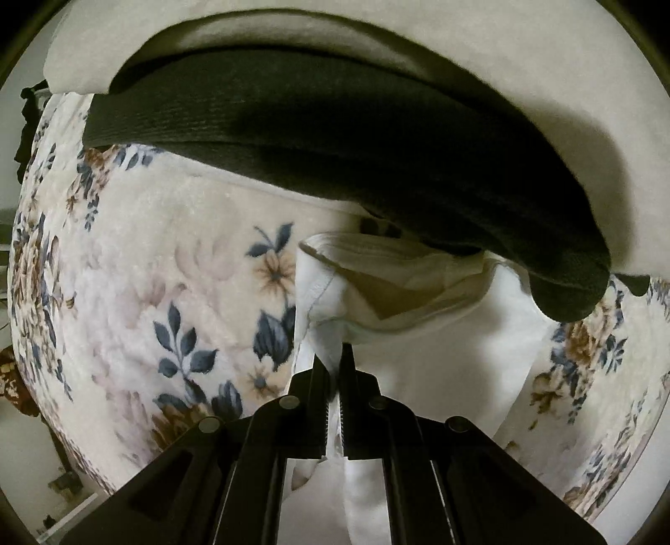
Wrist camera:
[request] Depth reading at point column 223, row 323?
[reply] Its depth is about 17.2 centimetres.
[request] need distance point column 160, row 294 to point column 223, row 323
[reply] Close to 6.6 centimetres.
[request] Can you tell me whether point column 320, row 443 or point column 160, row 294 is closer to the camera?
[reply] Point column 320, row 443 is the nearer one.
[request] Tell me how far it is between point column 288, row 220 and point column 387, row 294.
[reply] 8.3 centimetres
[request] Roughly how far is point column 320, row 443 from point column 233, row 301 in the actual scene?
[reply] About 13.1 centimetres.
